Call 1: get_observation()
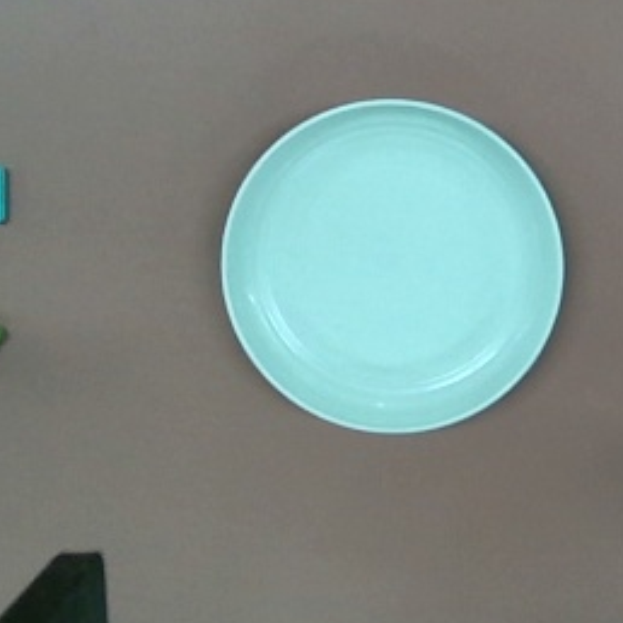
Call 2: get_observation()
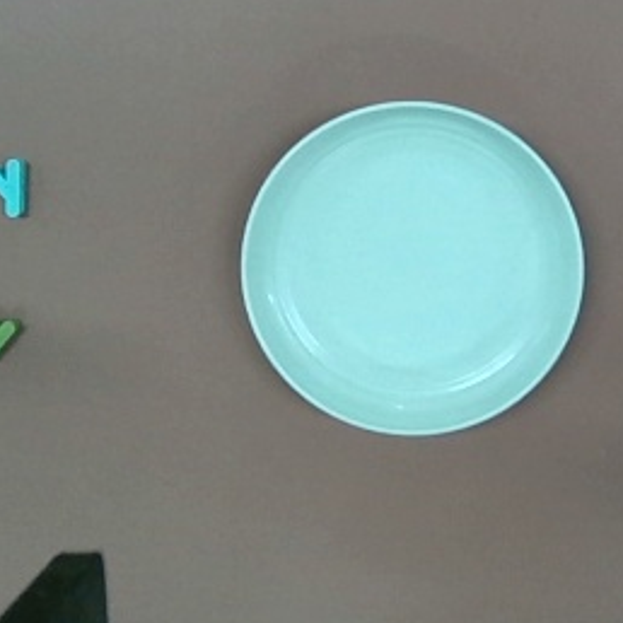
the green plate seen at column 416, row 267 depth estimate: 562mm.
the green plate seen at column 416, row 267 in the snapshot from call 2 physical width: 201mm.
